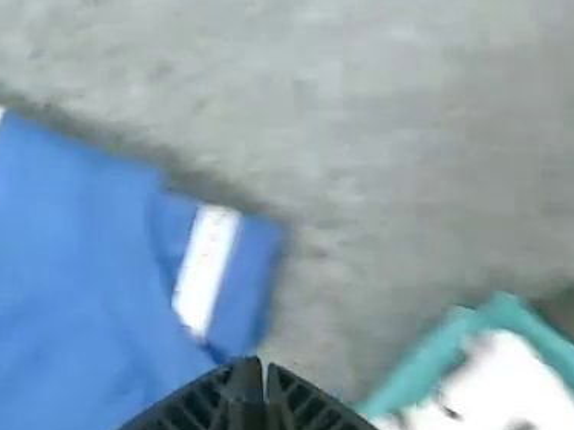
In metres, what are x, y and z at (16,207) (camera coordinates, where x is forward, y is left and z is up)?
(0.227, 0.087, 0.002)

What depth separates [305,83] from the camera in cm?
23.9

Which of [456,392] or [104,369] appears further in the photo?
[104,369]

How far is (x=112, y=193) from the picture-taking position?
0.746 ft

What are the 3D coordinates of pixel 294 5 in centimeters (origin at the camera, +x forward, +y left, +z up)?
(23.6, -0.3, 6.9)

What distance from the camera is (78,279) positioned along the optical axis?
0.773 ft

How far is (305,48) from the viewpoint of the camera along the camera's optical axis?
0.238 metres

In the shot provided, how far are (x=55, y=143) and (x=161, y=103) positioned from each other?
0.036 m

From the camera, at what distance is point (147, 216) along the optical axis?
0.749 feet

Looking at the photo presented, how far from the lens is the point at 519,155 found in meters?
0.253

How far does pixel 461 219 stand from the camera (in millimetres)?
253

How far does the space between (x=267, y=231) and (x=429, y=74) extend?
7.9cm

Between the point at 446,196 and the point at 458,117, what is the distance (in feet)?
0.093

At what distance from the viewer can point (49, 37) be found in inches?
8.98

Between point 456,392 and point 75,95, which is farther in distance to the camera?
point 75,95

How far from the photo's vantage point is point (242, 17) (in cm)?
23.4

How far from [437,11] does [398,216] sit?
7.1 centimetres

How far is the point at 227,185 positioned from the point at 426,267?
0.079 metres

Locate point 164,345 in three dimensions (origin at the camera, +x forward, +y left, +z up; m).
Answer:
(0.238, 0.043, -0.045)

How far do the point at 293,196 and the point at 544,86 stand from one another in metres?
0.099

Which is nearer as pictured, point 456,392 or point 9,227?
point 456,392
